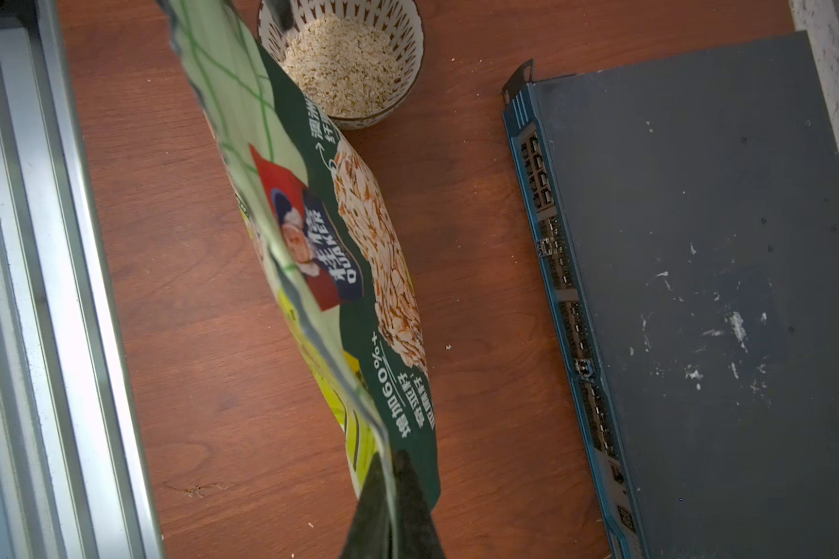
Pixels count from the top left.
Question: Calculate the end-effector-frame translation, excluding approach, that aligns the gripper with the white openwork breakfast bowl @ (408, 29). Answer in inches. Roughly is fine. Just the number. Positive means right and down.
Answer: (0, -5)

Question: How much more forward travel do the fingers need to be level with the white openwork breakfast bowl? Answer in inches. Roughly is fine. Just the number.
Answer: 9

